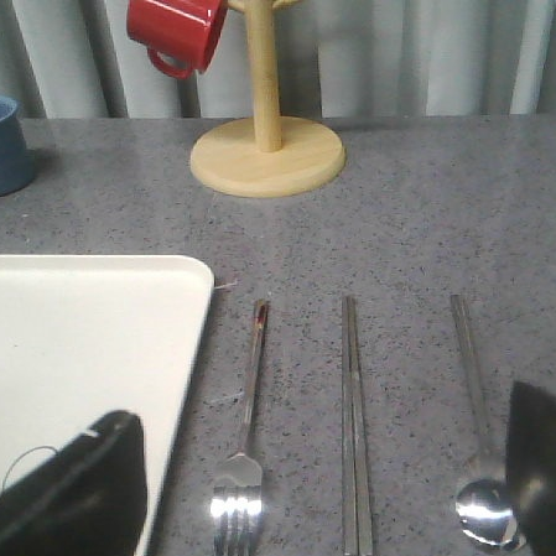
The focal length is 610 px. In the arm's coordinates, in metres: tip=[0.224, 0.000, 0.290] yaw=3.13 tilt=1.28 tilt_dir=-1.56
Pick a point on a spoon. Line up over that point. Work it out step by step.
Spoon: at (488, 520)
Spot straight below the gripper: below the image
Error right in the image ≈ 0.064 m
Error up in the image ≈ 0.095 m
Image right, in the arm's axes = (cos(yaw), sin(yaw)) = (cos(3.13), sin(3.13)) = (-1.000, 0.012)
Image up, in the arm's axes = (-sin(yaw), cos(yaw)) = (-0.012, -1.000)
Move = error right * image right + error up * image up = 0.064 * (-1.000, 0.012) + 0.095 * (-0.012, -1.000) = (-0.065, -0.094) m
Target = tip + move = (0.224, 0.000) + (-0.065, -0.094) = (0.159, -0.094) m
Length of the move = sqrt((-0.065)^2 + (-0.094)^2) = 0.114 m
Lined up before moving (within 0.02 m)? 0.114 >= 0.02, so no
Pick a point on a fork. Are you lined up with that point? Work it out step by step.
Fork: at (235, 508)
Spot straight below the gripper: below the image
Error right in the image ≈ -0.058 m
Error up in the image ≈ 0.098 m
Image right, in the arm's axes = (cos(yaw), sin(yaw)) = (cos(3.13), sin(3.13)) = (-1.000, 0.012)
Image up, in the arm's axes = (-sin(yaw), cos(yaw)) = (-0.012, -1.000)
Move = error right * image right + error up * image up = -0.058 * (-1.000, 0.012) + 0.098 * (-0.012, -1.000) = (0.057, -0.099) m
Target = tip + move = (0.224, 0.000) + (0.057, -0.099) = (0.281, -0.099) m
Length of the move = sqrt(0.057^2 + (-0.099)^2) = 0.114 m
Lined up (within 0.02 m)? 0.114 >= 0.02, so no
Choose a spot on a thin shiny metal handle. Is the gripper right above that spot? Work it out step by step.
Thin shiny metal handle: at (458, 302)
Spot straight below the gripper: below the image
Error right in the image ≈ 0.079 m
Error up in the image ≈ 0.256 m
Image right, in the arm's axes = (cos(yaw), sin(yaw)) = (cos(3.13), sin(3.13)) = (-1.000, 0.012)
Image up, in the arm's axes = (-sin(yaw), cos(yaw)) = (-0.012, -1.000)
Move = error right * image right + error up * image up = 0.079 * (-1.000, 0.012) + 0.256 * (-0.012, -1.000) = (-0.082, -0.255) m
Target = tip + move = (0.224, 0.000) + (-0.082, -0.255) = (0.142, -0.255) m
Length of the move = sqrt((-0.082)^2 + (-0.255)^2) = 0.268 m
Lined up (within 0.02 m)? 0.268 >= 0.02, so no
